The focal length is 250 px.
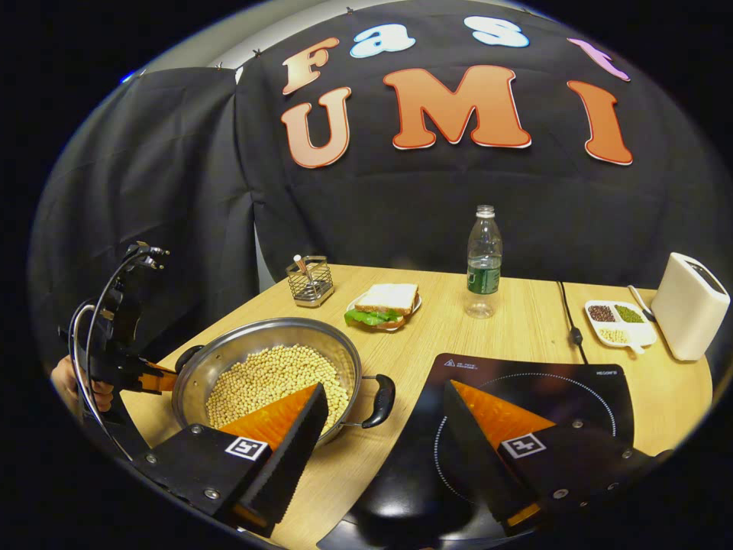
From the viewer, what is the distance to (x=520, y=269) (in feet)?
1.998

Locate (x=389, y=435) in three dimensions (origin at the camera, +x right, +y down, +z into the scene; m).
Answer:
(0.024, 0.210, 0.235)

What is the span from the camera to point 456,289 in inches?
22.63

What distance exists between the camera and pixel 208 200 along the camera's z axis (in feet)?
2.771

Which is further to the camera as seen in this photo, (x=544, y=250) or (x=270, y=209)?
(x=270, y=209)

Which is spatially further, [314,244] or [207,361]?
[314,244]

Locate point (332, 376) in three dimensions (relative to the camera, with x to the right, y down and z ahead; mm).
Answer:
(-47, 154, 311)

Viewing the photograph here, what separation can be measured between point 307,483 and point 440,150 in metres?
0.783

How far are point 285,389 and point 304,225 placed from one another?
0.716 meters

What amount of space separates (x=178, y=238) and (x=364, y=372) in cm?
96.2

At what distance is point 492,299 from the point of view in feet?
1.368

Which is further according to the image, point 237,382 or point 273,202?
point 273,202

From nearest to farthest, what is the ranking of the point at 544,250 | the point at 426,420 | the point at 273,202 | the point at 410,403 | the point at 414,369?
the point at 426,420
the point at 410,403
the point at 414,369
the point at 544,250
the point at 273,202

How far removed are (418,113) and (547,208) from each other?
0.431 m

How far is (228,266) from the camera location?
971 mm

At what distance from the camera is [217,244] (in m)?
0.921

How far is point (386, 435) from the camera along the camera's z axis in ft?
0.778

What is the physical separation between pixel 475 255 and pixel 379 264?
462 mm

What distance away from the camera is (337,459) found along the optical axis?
20.8 cm

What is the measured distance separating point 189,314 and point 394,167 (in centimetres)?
102.2

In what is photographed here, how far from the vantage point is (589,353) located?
0.895 feet

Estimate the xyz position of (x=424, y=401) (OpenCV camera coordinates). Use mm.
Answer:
(64, 158, 241)

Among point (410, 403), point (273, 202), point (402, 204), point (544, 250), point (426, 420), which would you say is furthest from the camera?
point (273, 202)
